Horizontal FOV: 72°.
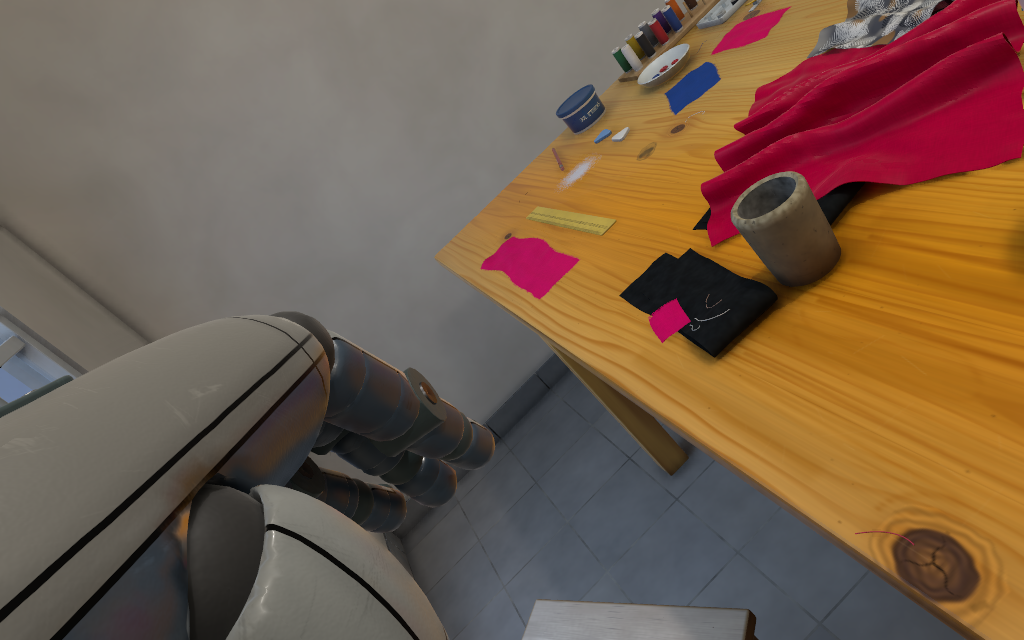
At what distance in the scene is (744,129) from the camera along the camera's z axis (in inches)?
37.34

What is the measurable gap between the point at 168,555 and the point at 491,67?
6.986 ft

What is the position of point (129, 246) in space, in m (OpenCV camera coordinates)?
(-1.014, -0.195, 1.856)

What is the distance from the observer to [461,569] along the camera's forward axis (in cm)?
199.7

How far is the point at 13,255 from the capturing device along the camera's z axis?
1666 millimetres

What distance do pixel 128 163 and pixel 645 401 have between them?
1.646m

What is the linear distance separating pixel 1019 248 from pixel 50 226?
6.601ft

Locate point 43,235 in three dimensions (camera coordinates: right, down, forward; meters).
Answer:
(-1.196, -0.216, 1.785)

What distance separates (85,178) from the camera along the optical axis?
1786 millimetres

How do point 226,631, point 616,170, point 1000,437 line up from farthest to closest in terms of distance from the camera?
point 616,170 > point 1000,437 > point 226,631

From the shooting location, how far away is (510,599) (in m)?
1.779

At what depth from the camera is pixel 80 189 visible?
178.8 centimetres

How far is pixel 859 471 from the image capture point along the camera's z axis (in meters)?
0.497

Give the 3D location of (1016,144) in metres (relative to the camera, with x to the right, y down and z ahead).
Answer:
(0.448, -0.156, 0.621)

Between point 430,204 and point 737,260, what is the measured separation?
4.685ft

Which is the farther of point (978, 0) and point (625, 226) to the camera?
point (625, 226)

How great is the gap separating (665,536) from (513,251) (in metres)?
0.780

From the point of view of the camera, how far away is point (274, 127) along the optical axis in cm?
190.2

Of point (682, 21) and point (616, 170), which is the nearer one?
point (616, 170)

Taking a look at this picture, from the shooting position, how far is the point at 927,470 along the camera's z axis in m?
0.465

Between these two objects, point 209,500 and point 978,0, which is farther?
point 978,0

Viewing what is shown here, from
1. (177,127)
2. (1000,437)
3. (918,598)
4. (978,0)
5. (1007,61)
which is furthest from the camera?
(177,127)

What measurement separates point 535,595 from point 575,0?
66.13 inches
